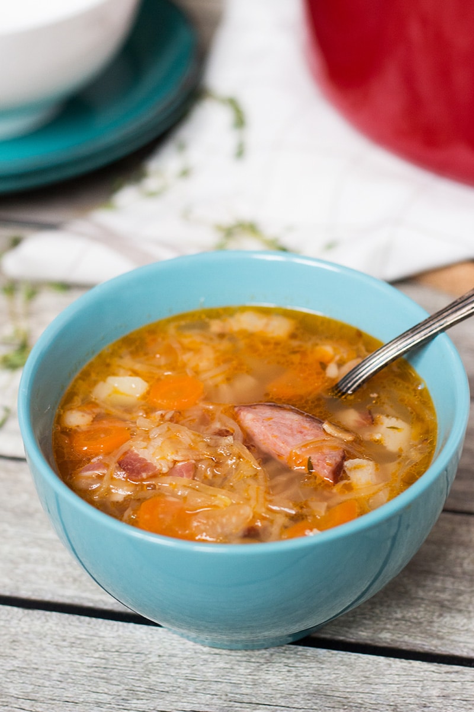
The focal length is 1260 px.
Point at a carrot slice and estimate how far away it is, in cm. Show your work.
Pixel: (99, 437)
Edges: (70, 445), (128, 429)
Apparent span = sqrt((128 - 70)**2 + (445 - 429)**2) = 60 px
Real span ~ 1.9 cm
Depth = focal length * real span / apparent span = 1260 * 1.9 / 60 = 39.9 cm
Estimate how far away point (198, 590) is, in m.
0.344
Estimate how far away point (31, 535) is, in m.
0.433
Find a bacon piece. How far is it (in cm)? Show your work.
Pixel: (292, 437)
Edges: (237, 406), (342, 466)
Apparent span = sqrt((342 - 237)**2 + (466 - 406)**2) = 121 px
Real span ~ 3.8 cm
Depth = focal length * real span / apparent span = 1260 * 3.8 / 121 = 39.6 cm
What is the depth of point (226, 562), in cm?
33.5
